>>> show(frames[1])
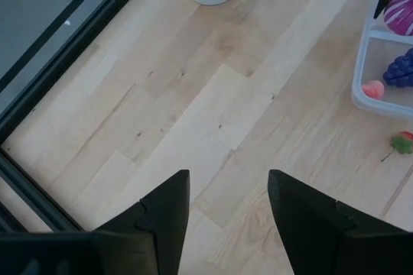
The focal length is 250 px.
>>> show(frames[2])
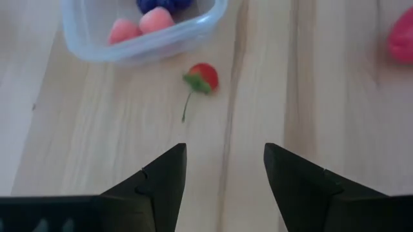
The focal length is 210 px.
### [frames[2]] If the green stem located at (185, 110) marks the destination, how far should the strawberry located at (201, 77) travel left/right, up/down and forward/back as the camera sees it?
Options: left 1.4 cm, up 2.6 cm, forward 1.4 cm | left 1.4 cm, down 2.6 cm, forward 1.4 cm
left 1.4 cm, down 2.6 cm, forward 1.4 cm

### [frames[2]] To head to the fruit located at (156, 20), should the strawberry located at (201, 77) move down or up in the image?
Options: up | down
up

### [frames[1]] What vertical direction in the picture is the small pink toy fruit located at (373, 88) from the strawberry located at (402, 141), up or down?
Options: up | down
up

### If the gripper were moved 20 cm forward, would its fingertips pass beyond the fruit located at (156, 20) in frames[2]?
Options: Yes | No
Yes

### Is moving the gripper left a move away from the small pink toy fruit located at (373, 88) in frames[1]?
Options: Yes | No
Yes

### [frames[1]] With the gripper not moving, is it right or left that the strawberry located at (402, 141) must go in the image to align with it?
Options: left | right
left

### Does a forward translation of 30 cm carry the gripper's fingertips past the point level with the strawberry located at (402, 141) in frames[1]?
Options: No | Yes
Yes

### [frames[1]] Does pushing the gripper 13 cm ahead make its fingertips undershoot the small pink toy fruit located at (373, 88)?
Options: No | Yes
Yes

